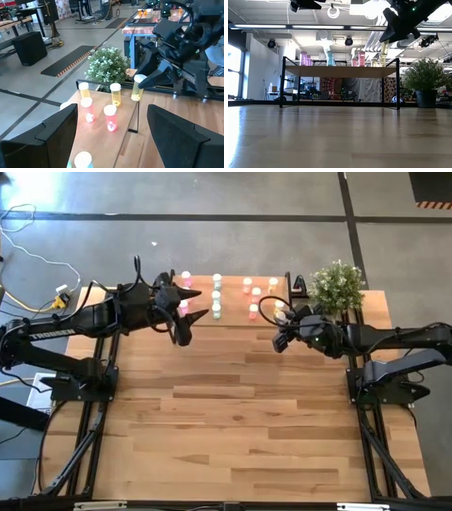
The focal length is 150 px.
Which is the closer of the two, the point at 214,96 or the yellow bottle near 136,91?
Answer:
The yellow bottle near 136,91.
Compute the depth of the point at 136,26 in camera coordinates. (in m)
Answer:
1.630 m.
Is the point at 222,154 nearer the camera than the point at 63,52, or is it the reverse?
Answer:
The point at 222,154.
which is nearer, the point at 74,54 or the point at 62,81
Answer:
The point at 62,81.
